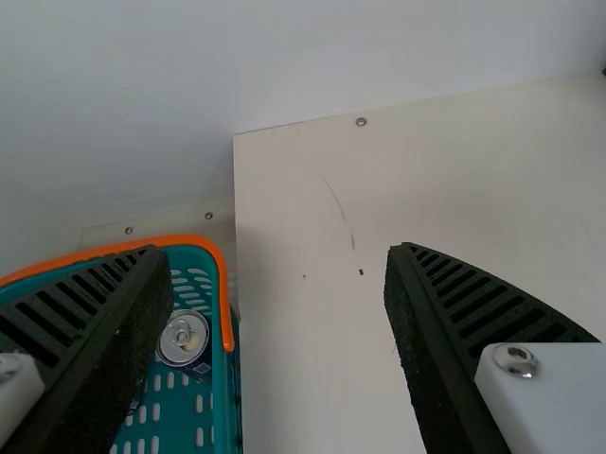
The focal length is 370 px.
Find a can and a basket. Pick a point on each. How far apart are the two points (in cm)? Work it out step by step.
Can: pixel (184, 349), depth ≈ 34.2 cm
Basket: pixel (186, 416), depth ≈ 45.2 cm
Gap in the image plane ≈ 12.6 cm
Depth gap = 45.2 - 34.2 = 11.0 cm
Distance = √(gap in the image plane² + depth gap²) = √(12.6² + 11.0²) = 16.7 cm
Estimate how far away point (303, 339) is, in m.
0.348
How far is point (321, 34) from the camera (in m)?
0.387
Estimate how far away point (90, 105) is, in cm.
42.4
